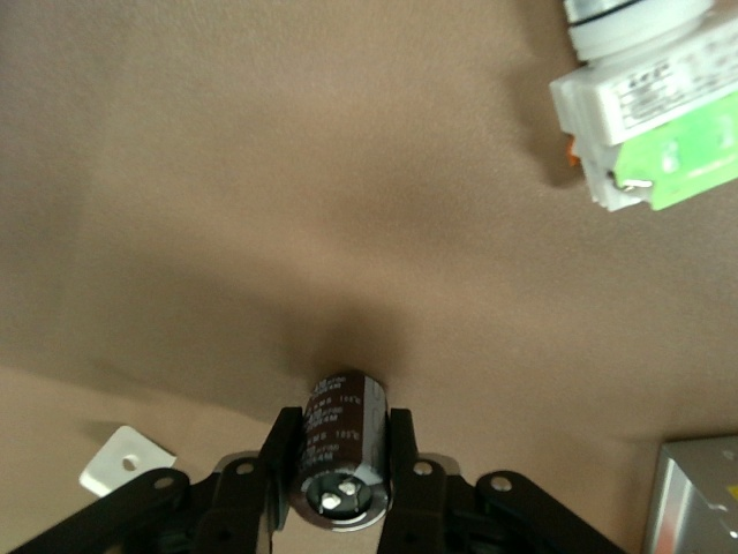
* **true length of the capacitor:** 1.9in
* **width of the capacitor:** 1.0in
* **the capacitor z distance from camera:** 5.0in
